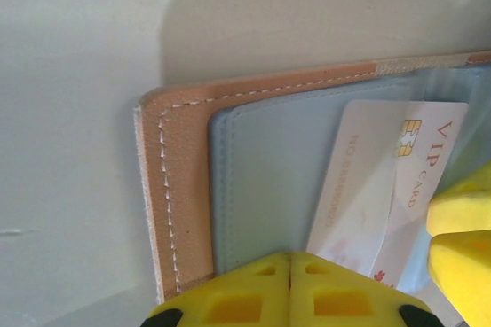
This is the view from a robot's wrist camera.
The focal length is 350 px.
Move the jaws to point at the white VIP credit card near x=385, y=167: how far each way? [inches] Roughly is fine.
Answer: Right 1 inch, up 1 inch
Looking at this wrist-camera photo, should the end effector go up or down to be pointed right at the card holder near x=271, y=144?
Answer: Up
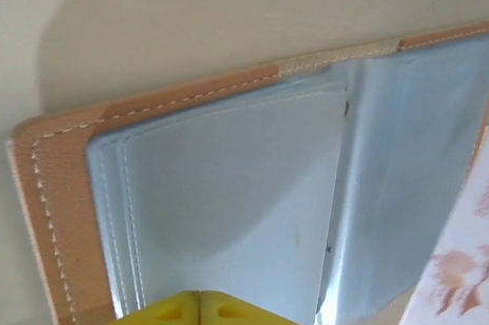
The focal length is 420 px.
Move the jaws to point at the card holder near x=291, y=185: how far each way? [inches] Roughly is fine.
Answer: Right 1 inch, up 1 inch
